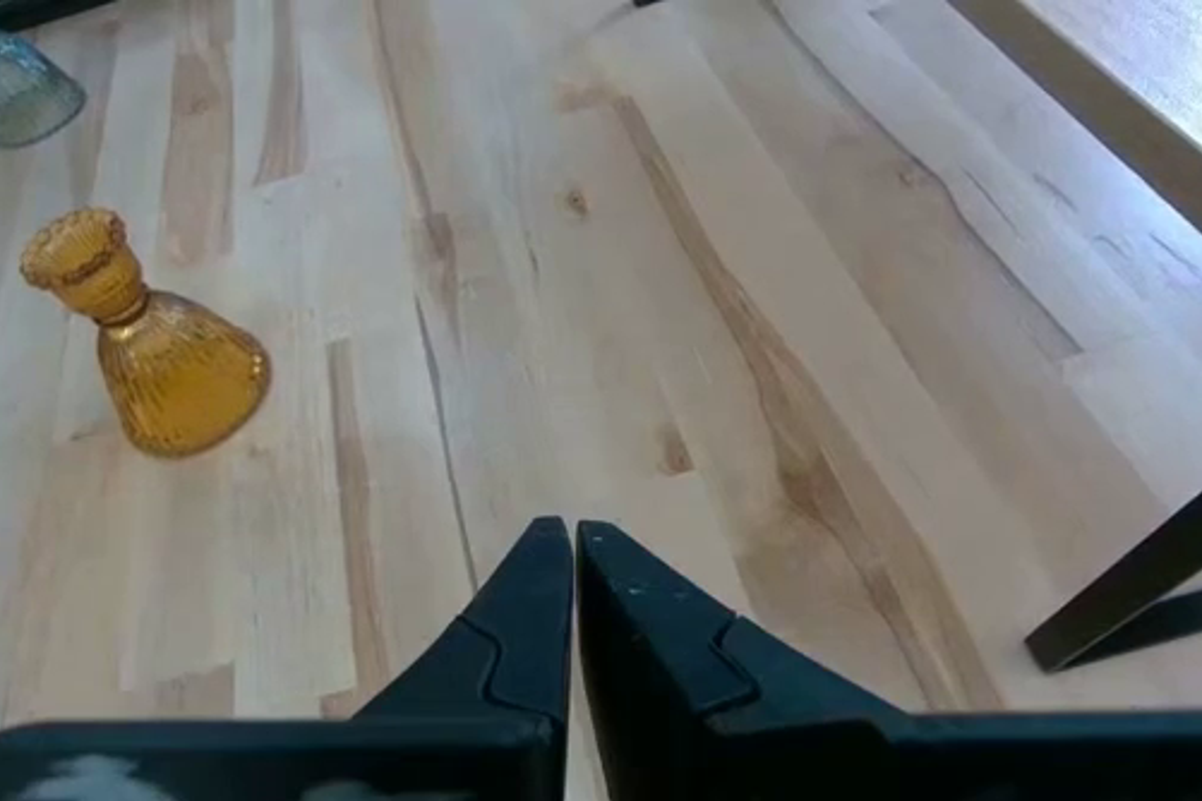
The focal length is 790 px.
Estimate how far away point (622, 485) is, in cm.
28.2
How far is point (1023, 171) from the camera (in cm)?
32.7
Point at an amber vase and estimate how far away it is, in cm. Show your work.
Location: (183, 363)
Endpoints: (78, 211), (224, 437)
Apparent size = √((224 - 78)² + (437 - 211)²) = 269 px
Physical size ≈ 10.1 cm
Depth = focal length × physical size / apparent size = 790 × 10.1 / 269 = 29.7 cm
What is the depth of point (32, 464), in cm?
34.2
